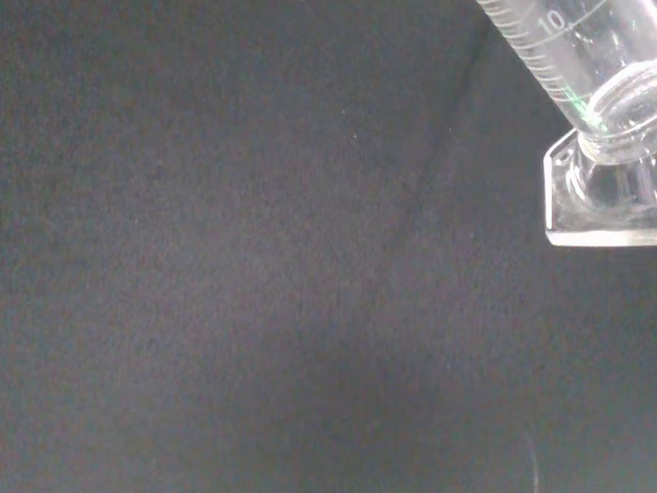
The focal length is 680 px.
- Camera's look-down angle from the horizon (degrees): 63
